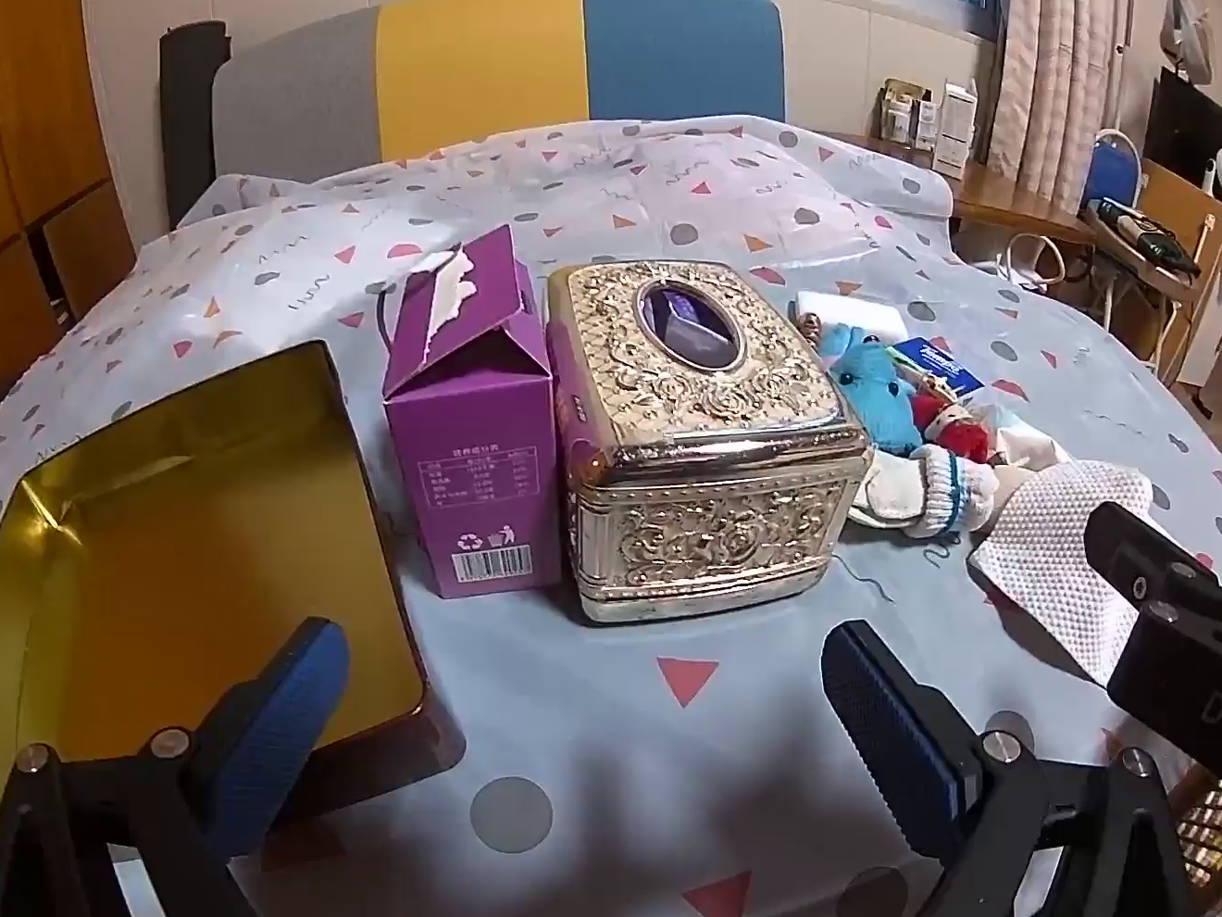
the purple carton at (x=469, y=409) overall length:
152mm
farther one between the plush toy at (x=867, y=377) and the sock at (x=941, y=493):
the plush toy
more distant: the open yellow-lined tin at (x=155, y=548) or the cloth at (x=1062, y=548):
the open yellow-lined tin
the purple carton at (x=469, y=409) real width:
60mm
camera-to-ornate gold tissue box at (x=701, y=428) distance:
200mm
